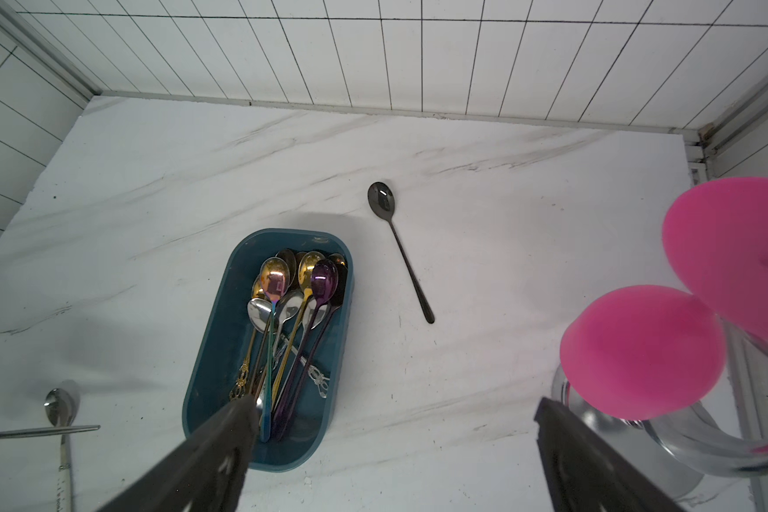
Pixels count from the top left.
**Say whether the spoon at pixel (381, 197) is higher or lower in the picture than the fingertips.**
higher

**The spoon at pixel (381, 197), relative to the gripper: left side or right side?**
left

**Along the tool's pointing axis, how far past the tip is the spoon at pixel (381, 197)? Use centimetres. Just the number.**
36.4

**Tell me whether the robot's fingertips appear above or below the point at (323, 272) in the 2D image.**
below

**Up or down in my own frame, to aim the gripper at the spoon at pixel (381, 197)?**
down

